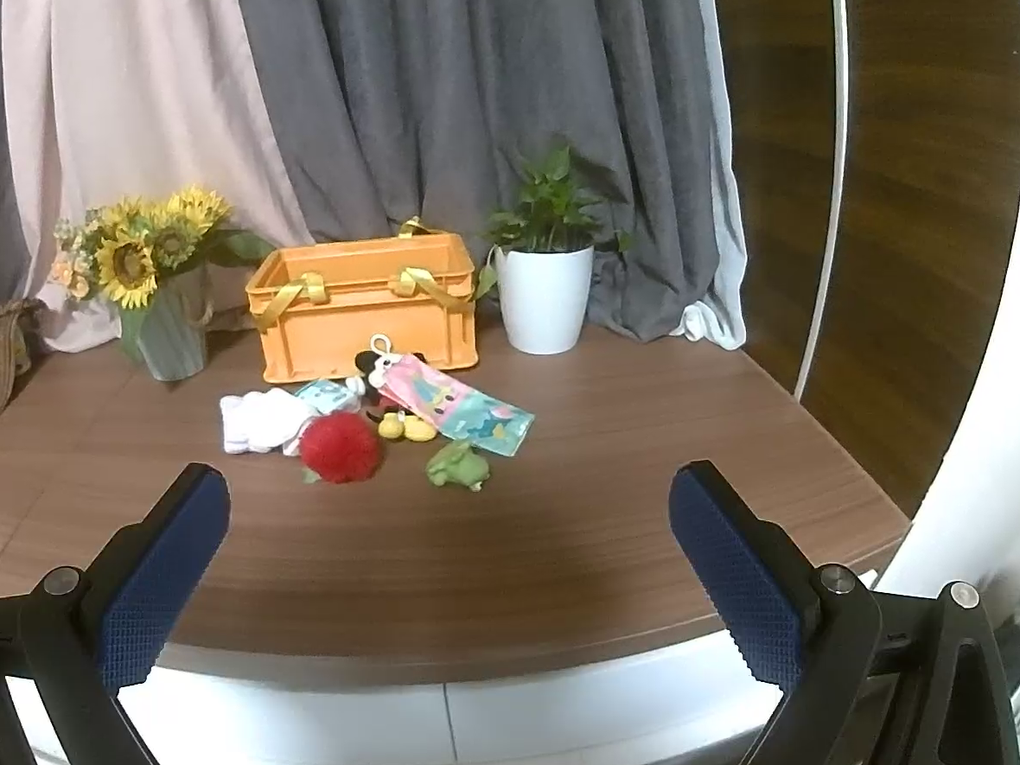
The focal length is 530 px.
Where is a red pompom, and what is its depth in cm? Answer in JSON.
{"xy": [340, 448], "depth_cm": 50.3}
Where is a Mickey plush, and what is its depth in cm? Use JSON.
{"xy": [374, 374], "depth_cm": 63.5}
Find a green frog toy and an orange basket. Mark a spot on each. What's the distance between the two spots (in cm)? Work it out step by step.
Green frog toy: at (459, 465), depth: about 49.7 cm
Orange basket: at (368, 308), depth: about 67.0 cm
Offset across the image: about 18.8 cm
Depth offset = 67.0 - 49.7 = 17.3 cm
Distance = sqrt(offset across the image^2 + depth offset^2) = sqrt(18.8^2 + 17.3^2) = 25.5 cm
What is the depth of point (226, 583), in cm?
39.2
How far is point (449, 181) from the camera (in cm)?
76.9
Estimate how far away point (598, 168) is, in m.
0.726
